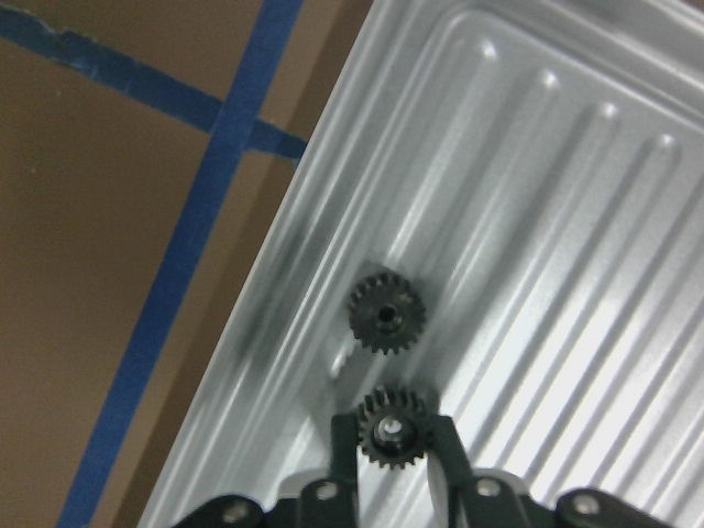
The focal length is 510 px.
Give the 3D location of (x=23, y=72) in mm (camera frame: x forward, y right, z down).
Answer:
(138, -91, -51)

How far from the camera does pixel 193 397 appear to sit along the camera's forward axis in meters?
0.154

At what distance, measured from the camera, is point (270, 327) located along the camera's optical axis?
0.149 meters

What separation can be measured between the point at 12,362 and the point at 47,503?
47mm

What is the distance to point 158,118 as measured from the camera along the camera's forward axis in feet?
0.459

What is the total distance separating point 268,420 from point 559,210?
0.106m

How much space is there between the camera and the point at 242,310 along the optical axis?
149mm

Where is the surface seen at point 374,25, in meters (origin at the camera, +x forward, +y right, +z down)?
(0.135, 0.004, -0.063)

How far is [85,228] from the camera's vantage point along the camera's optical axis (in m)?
0.145

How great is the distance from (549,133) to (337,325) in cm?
8.1

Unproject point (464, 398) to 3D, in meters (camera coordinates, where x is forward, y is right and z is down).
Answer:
(0.154, 0.032, 0.042)

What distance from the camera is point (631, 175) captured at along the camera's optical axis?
5.63 inches

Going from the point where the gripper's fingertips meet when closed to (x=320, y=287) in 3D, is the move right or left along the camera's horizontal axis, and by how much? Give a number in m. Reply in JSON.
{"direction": "left", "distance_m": 0.022}

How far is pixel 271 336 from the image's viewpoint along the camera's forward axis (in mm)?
150

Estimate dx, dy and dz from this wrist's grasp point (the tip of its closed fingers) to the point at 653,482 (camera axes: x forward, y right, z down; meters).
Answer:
(0.000, 0.083, 0.010)

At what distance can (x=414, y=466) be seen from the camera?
0.519 feet

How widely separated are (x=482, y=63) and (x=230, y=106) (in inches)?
2.74

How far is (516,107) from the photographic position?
140 millimetres

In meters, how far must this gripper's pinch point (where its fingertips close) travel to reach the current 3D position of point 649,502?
0.084

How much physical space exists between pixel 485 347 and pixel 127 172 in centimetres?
11.5

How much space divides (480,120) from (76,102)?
0.111 meters
